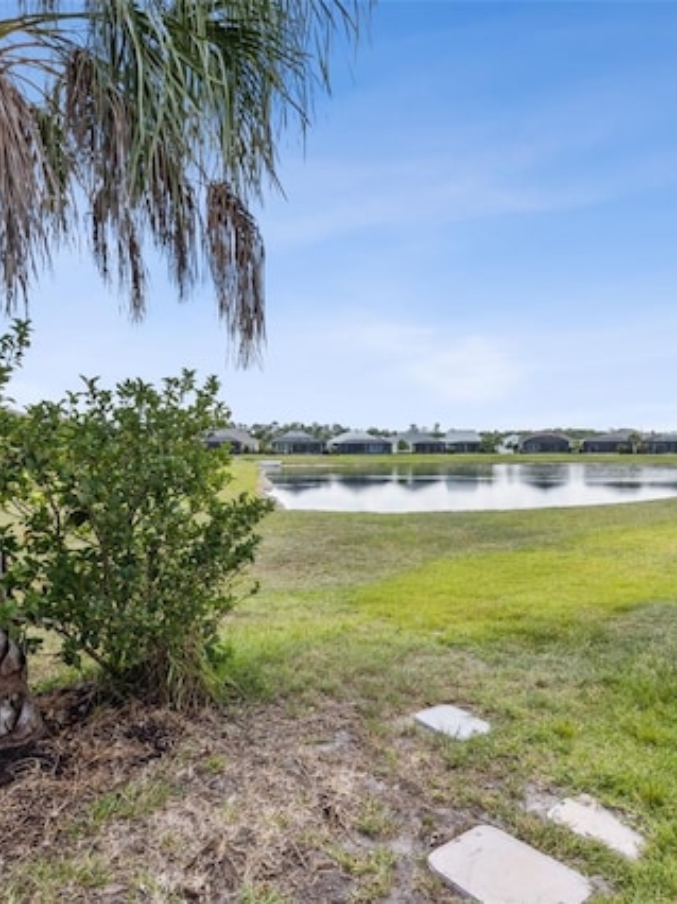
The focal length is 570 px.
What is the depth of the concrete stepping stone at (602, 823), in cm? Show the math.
Opposite edges: (557, 802), (644, 848)
True size ≈ 38.7 cm
Size in the image = √((644 − 557)² + (848 − 802)²) = 98 px
Depth = focal length × true size ÷ size in the image = 570 × 38.7 ÷ 98 = 225.1 cm
